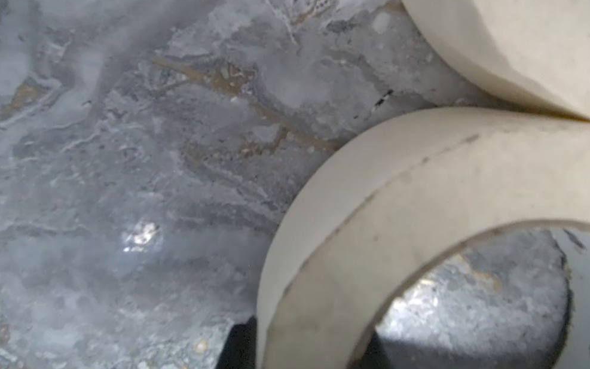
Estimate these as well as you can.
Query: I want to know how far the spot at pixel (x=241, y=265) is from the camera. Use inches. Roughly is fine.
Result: Roughly 5 inches
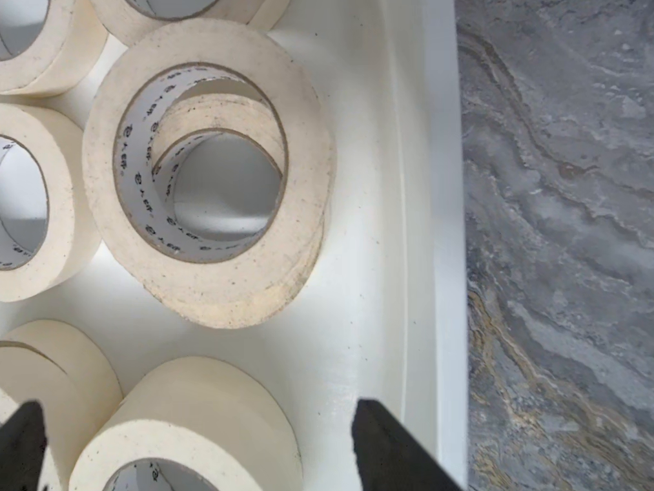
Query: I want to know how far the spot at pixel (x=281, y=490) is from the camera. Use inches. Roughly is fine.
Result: Roughly 9 inches
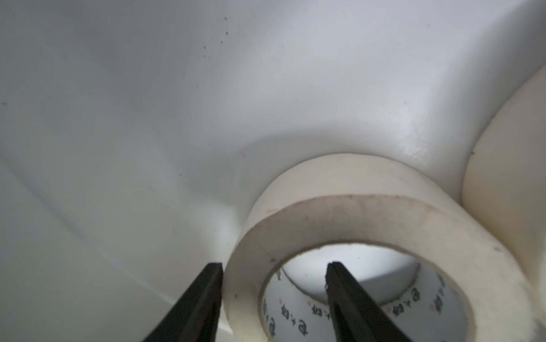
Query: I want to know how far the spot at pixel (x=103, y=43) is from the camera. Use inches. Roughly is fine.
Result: Roughly 4 inches
